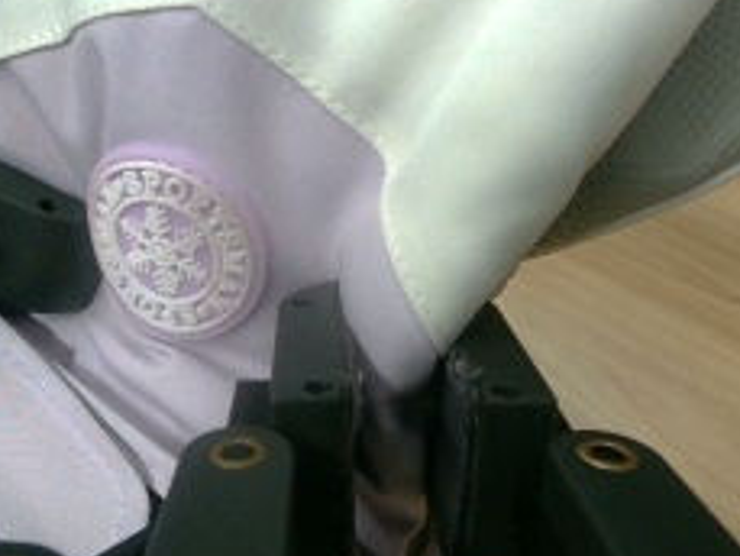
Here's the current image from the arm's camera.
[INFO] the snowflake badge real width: 27mm
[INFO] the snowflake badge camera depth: 97mm
